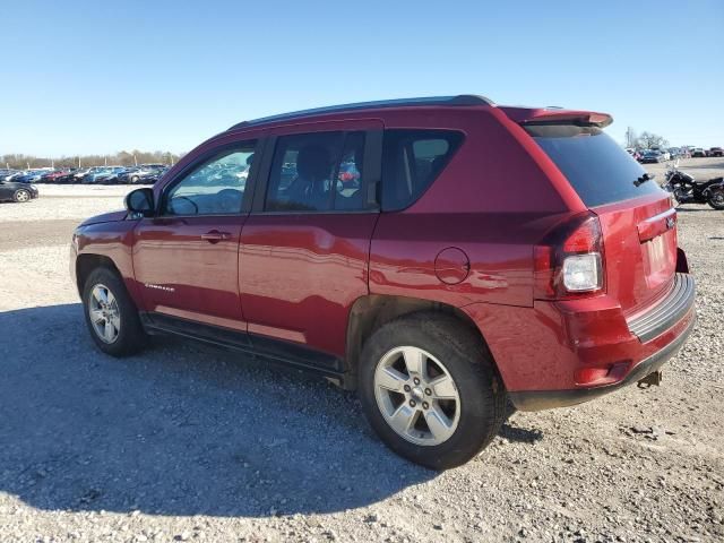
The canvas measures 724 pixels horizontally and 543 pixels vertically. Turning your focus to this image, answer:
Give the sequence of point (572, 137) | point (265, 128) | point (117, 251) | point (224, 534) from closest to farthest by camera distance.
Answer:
1. point (224, 534)
2. point (572, 137)
3. point (265, 128)
4. point (117, 251)

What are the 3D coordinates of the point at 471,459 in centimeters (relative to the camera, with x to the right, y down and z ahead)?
(60, 103, 320)

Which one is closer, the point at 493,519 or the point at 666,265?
the point at 493,519

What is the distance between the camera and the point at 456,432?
3.04 m

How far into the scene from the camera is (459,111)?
3123 millimetres

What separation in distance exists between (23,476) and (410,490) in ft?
6.87

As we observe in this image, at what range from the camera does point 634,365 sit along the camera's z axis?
9.21ft

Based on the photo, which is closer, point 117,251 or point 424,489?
point 424,489

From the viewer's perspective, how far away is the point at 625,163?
3.40 metres

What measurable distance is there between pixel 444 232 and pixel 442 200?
194 mm

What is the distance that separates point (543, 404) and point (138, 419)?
2595 millimetres

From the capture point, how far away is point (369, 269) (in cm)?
320

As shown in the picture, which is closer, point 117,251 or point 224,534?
point 224,534

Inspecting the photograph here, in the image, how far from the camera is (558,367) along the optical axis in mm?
2715

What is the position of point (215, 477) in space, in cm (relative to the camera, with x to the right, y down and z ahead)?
(-79, 111, 314)

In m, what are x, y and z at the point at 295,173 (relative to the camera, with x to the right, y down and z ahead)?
(-0.43, -0.63, 3.78)

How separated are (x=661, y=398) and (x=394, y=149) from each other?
2505 millimetres

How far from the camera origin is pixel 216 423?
149 inches

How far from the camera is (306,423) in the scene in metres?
3.75

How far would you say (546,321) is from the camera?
2674mm

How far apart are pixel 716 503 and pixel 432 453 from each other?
1.36 metres

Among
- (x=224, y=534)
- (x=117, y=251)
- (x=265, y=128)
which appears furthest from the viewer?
(x=117, y=251)

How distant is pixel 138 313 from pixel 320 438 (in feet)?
7.22
